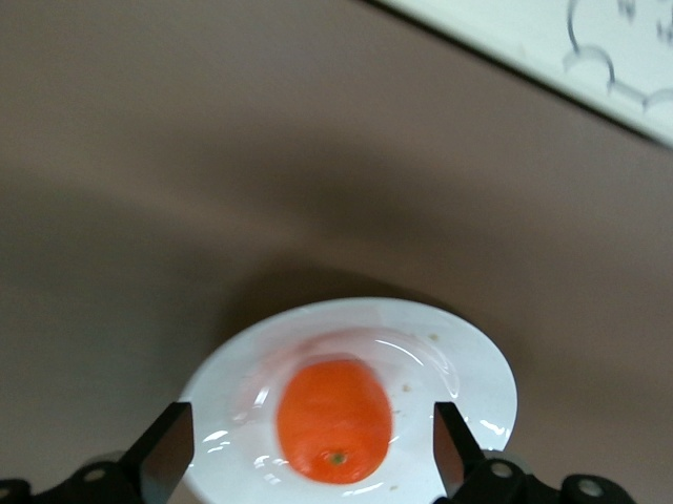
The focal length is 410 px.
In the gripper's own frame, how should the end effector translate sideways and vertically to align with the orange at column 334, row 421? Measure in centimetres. right by 0.7, down by 4.3
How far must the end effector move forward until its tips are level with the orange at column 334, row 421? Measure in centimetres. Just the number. 7.5
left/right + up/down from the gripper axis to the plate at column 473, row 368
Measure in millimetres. right by 100, down by 22
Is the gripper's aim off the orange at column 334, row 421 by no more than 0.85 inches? no
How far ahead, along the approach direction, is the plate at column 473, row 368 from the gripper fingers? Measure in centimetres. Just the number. 10.8
